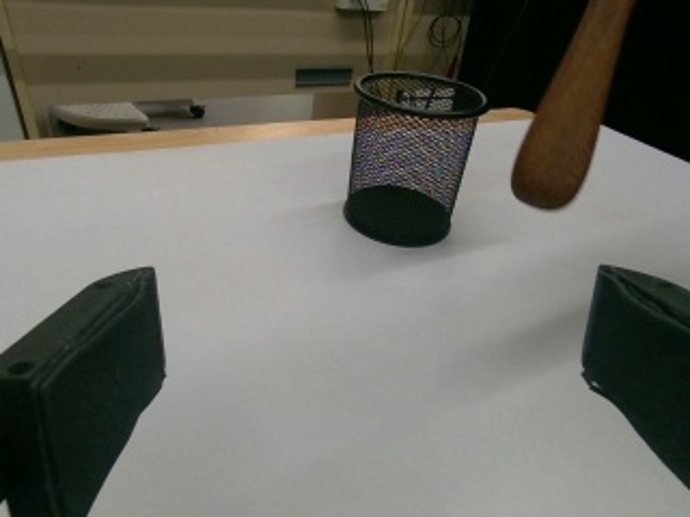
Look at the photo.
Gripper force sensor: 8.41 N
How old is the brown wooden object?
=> I can't tell its age from the photo.
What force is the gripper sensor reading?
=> The gripper force sensor reads 8.41 N.
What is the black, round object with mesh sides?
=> It is a mesh pen holder.
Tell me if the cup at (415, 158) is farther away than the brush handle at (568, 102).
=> yes
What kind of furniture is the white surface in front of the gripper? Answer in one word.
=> Table
